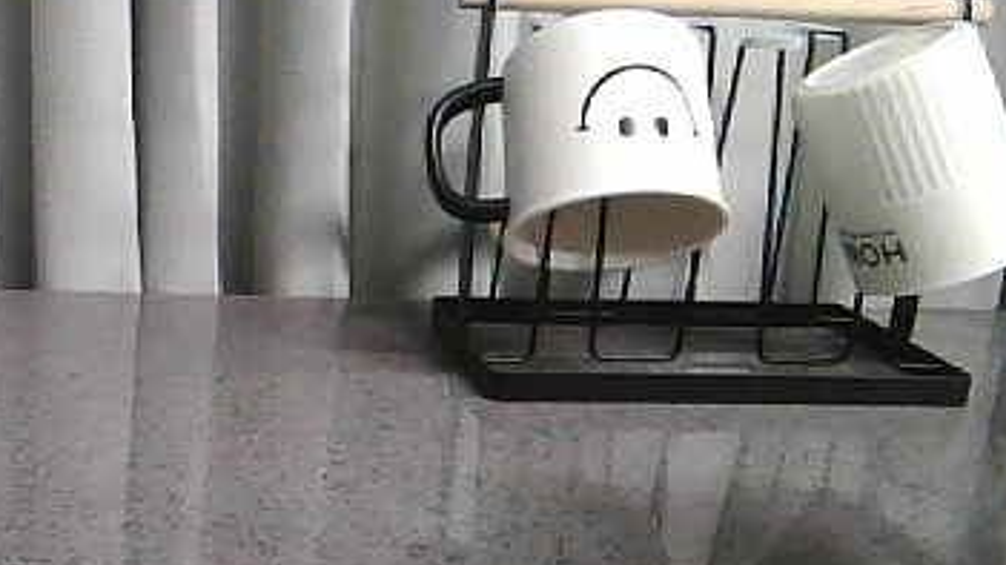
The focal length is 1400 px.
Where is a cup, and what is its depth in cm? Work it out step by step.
Position in the image: (606, 107)
Edge pixels: (551, 27), (590, 268)
Size in pixels = √((590 - 551)² + (268 - 27)²) = 244 px
Actual size ≈ 11.0 cm
Distance from the camera = focal length · actual size / size in pixels = 1400 · 11.0 / 244 = 63.1 cm
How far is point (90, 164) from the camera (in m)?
0.76
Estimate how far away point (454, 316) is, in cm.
71.6
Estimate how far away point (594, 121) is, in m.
0.58
